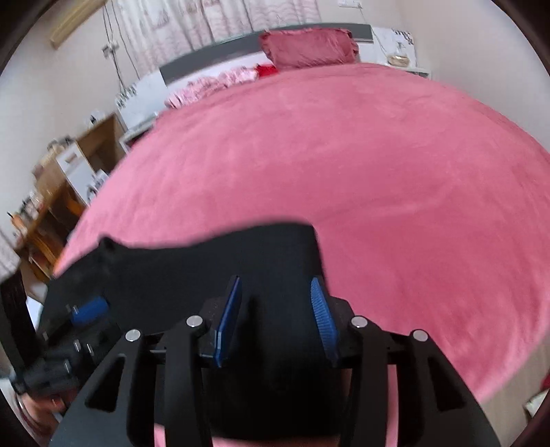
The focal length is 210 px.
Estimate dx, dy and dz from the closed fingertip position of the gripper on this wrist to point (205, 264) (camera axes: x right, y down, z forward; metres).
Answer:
(-0.060, -0.006, 0.046)

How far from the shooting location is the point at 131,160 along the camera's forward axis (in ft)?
1.92

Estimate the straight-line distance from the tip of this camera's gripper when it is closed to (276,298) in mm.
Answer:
17

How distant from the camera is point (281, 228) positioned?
0.18 m

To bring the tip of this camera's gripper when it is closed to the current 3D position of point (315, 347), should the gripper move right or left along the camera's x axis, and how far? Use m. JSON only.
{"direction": "right", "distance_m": 0.025}

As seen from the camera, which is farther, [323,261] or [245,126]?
[245,126]

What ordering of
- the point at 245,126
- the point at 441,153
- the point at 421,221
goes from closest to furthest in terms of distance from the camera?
the point at 421,221 < the point at 441,153 < the point at 245,126

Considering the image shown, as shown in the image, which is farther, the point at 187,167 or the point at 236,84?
the point at 236,84

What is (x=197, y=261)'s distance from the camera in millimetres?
179

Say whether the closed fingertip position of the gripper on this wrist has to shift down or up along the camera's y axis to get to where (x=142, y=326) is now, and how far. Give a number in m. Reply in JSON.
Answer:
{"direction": "down", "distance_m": 0.052}

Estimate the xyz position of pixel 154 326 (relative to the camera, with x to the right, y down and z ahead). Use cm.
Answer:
(-10.5, 8.5, 14.9)

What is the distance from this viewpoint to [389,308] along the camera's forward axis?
14.0 centimetres

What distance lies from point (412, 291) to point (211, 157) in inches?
15.11

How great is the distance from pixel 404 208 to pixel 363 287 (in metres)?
0.11

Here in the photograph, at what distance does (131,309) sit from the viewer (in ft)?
0.54

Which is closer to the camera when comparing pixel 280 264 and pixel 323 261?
pixel 280 264

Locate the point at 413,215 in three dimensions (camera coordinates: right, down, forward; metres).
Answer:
(0.150, -0.015, 0.193)

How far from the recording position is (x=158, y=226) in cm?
28.2

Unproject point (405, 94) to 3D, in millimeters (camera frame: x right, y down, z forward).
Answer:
(419, -433, 474)

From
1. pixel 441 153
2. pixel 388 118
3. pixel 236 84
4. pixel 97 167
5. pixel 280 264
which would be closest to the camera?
pixel 280 264

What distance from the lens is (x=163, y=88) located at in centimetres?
127.7

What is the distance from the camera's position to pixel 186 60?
1.16 meters

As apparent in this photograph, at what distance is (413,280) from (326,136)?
279 mm

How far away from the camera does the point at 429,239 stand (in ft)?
0.56

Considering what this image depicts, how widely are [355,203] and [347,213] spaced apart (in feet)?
0.06

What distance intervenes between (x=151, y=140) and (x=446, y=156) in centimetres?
89.5

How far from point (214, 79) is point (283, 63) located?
512 mm
